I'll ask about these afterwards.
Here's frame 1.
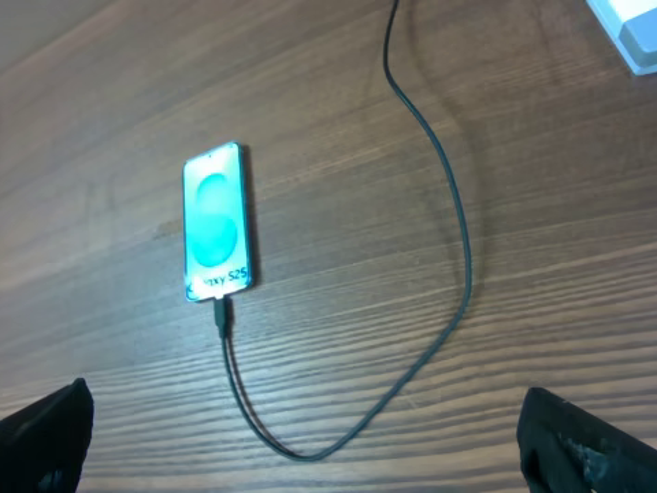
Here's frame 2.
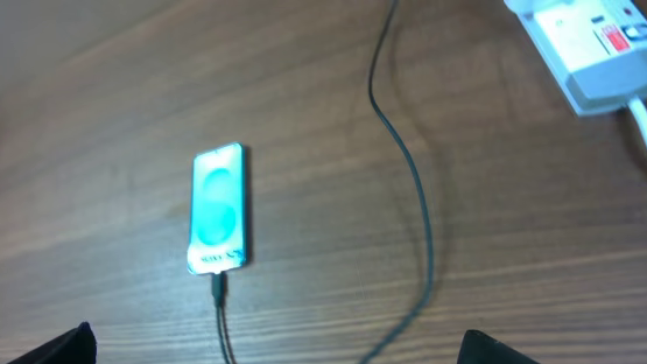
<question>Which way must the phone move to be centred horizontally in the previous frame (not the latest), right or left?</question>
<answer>right</answer>
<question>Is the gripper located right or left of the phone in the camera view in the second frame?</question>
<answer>right</answer>
